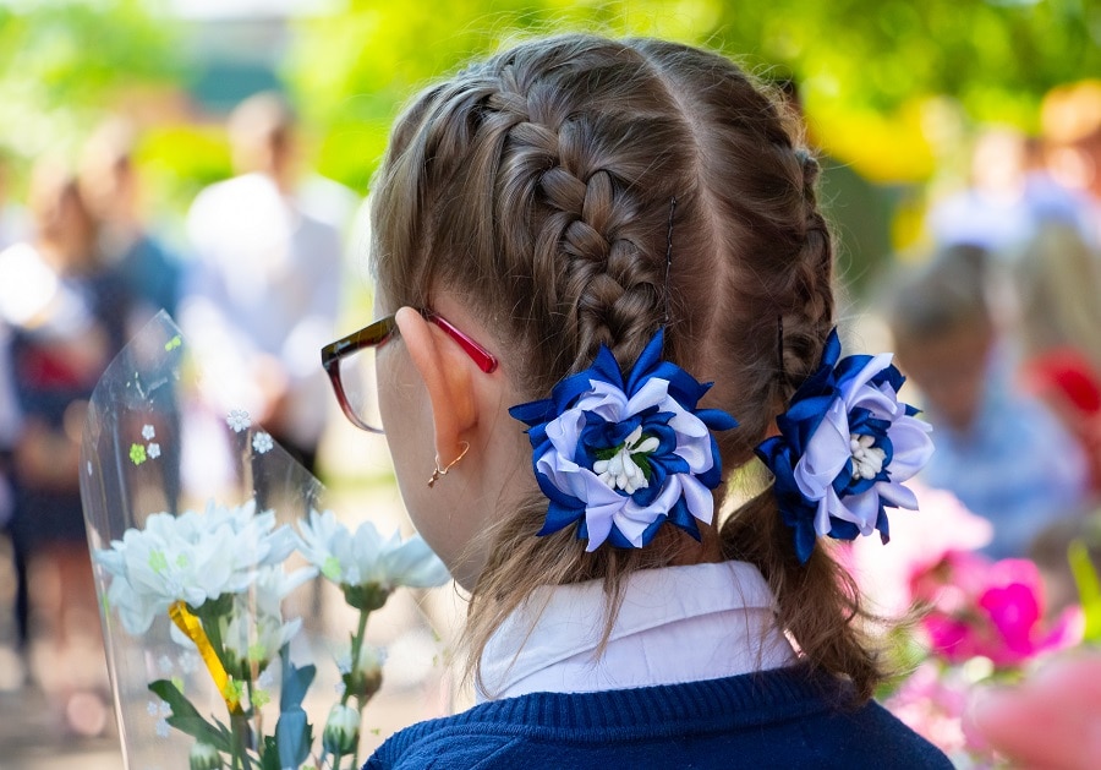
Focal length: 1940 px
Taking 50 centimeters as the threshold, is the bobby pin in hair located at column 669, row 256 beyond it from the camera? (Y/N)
Y.

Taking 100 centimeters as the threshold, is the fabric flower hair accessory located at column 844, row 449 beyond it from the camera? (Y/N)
N.

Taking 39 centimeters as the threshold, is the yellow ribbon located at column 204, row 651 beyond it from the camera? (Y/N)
Y.

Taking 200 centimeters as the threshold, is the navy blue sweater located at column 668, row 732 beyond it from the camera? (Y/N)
N.

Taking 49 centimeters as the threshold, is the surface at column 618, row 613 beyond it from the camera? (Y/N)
Y.

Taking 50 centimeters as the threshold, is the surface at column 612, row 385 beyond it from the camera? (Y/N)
Y.

